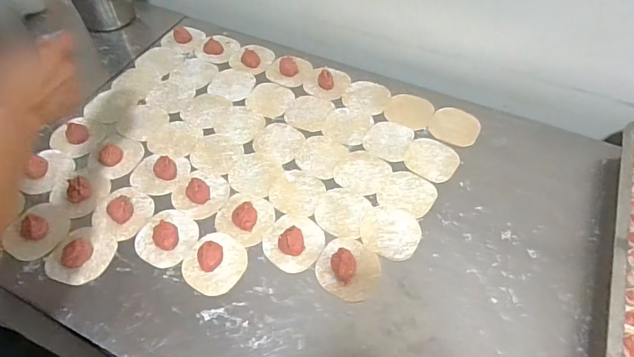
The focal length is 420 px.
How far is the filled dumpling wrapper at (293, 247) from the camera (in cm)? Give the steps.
Edge pixels: (314, 222), (277, 267)
True size ≈ 8.0 cm
Size in pixels = √((314 - 277)² + (267 - 222)²) = 58 px
Distance = focal length × true size / size in pixels = 420 × 8.0 / 58 = 57.9 cm
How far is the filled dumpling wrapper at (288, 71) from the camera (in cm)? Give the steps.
Edge pixels: (265, 71), (312, 71)
True size ≈ 9.0 cm
Size in pixels = 312 - 265 = 47 px
Distance = focal length × true size / size in pixels = 420 × 9.0 / 47 = 80.4 cm
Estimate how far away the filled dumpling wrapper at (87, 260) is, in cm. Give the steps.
Edge pixels: (107, 231), (58, 282)
True size ≈ 9.3 cm
Size in pixels = √((107 - 58)² + (282 - 231)²) = 71 px
Distance = focal length × true size / size in pixels = 420 × 9.3 / 71 = 55.0 cm
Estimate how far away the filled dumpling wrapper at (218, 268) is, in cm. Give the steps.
Edge pixels: (235, 239), (195, 290)
True size ≈ 8.5 cm
Size in pixels = √((235 - 195)² + (290 - 239)²) = 65 px
Distance = focal length × true size / size in pixels = 420 × 8.5 / 65 = 54.9 cm
